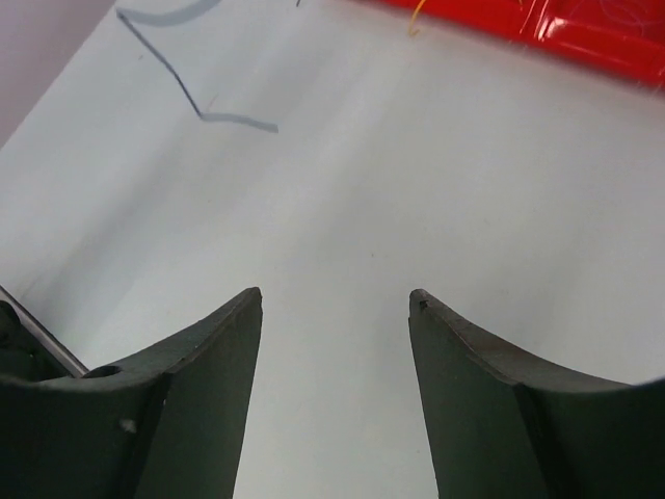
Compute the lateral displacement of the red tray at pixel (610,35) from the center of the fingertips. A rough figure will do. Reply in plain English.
Lining my fingers up with the red tray takes a sideways move of 233 millimeters right.
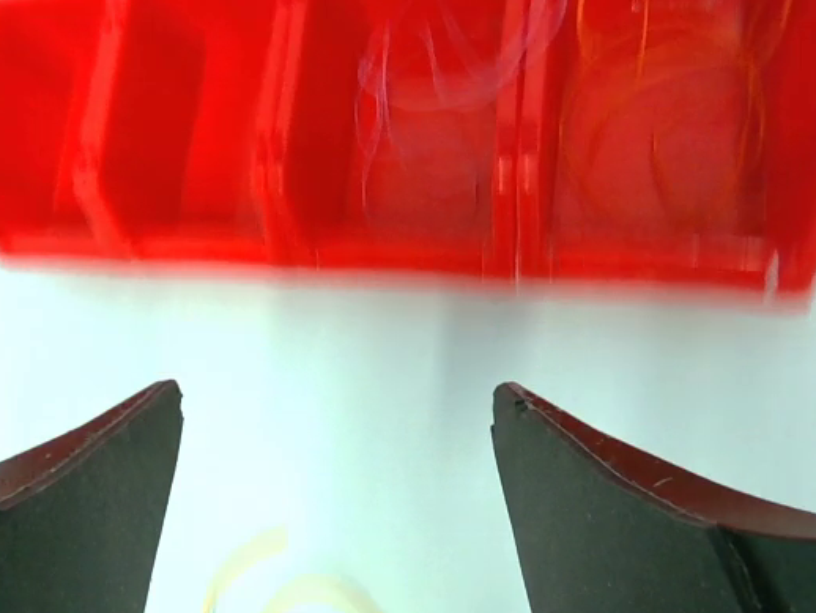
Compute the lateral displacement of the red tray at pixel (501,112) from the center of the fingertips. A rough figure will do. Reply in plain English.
Lining my fingers up with the red tray at pixel (501,112) takes a sideways move of 73 millimeters right.
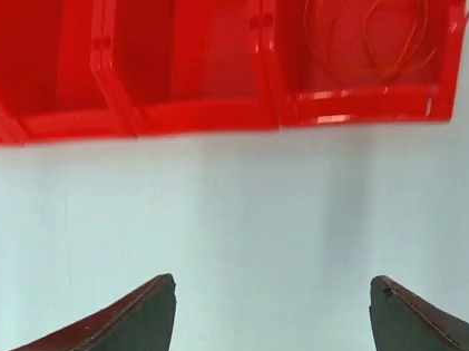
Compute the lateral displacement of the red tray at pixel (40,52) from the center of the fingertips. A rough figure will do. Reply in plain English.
Lining my fingers up with the red tray at pixel (40,52) takes a sideways move of 214 millimeters left.
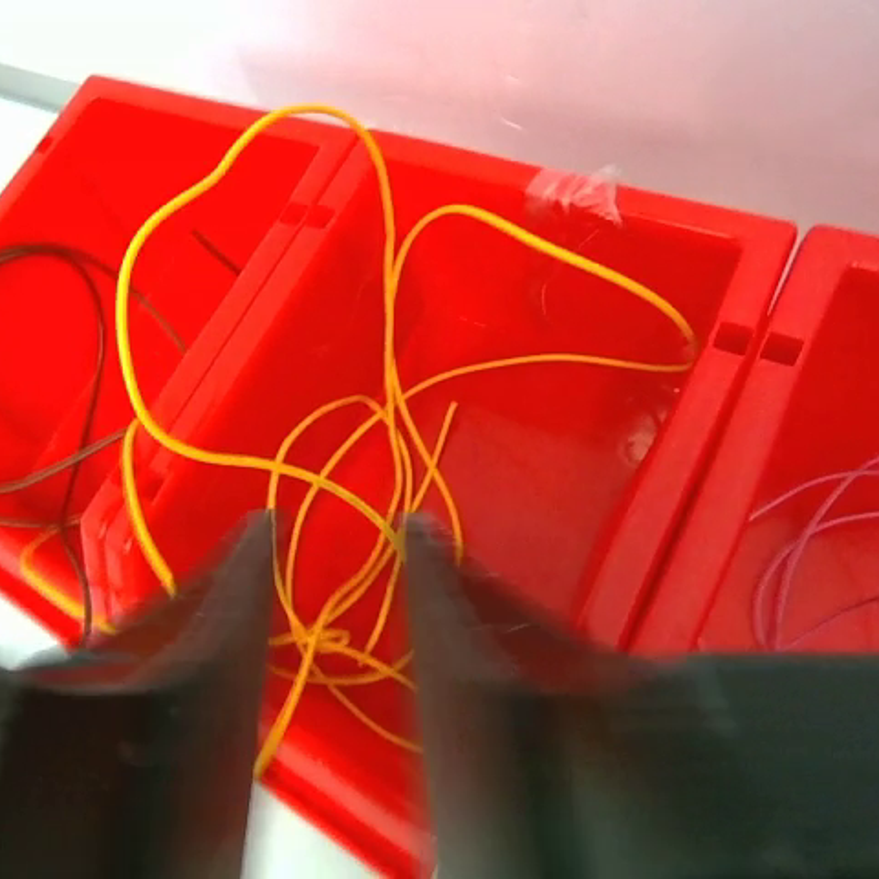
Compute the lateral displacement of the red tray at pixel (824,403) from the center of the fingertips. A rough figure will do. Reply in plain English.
Lining my fingers up with the red tray at pixel (824,403) takes a sideways move of 127 millimeters right.
